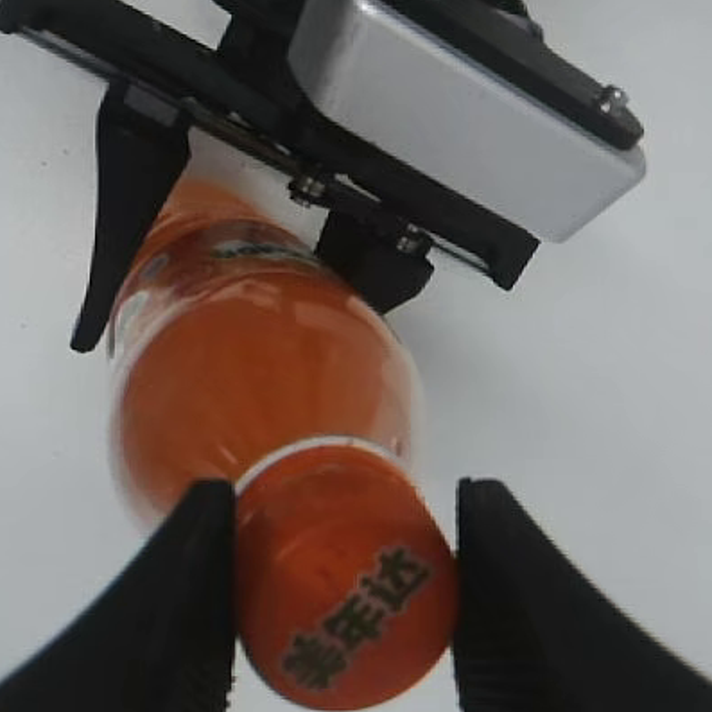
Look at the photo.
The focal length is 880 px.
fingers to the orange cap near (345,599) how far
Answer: 1.2 cm
